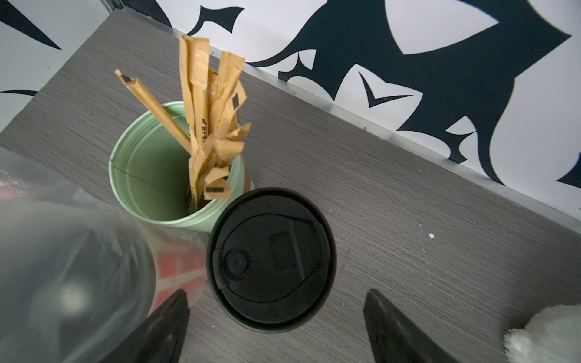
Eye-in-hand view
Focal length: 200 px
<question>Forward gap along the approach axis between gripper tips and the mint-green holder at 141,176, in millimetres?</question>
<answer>118 mm.</answer>
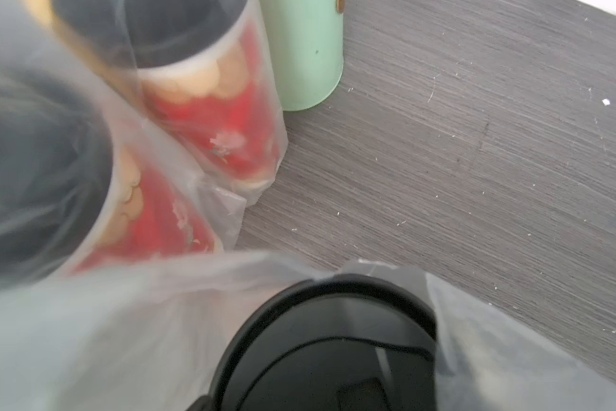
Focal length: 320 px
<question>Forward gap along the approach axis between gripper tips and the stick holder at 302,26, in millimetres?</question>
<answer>204 mm.</answer>
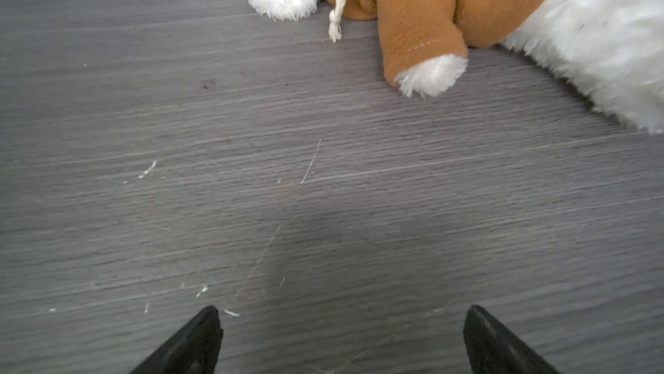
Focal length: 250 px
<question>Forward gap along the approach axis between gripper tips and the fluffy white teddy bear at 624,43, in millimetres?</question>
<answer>78 mm.</answer>
